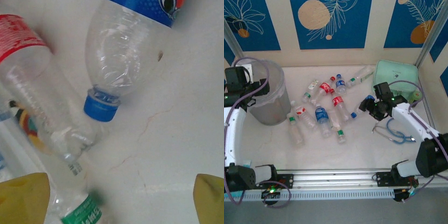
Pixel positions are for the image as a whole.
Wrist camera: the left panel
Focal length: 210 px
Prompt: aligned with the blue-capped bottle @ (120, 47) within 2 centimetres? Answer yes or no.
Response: No

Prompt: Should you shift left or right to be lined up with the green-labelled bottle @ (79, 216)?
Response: Left, judging by the image.

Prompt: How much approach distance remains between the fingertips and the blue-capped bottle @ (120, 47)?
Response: 89 millimetres in the pointing direction.

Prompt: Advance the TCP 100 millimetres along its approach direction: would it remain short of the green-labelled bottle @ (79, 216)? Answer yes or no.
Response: No

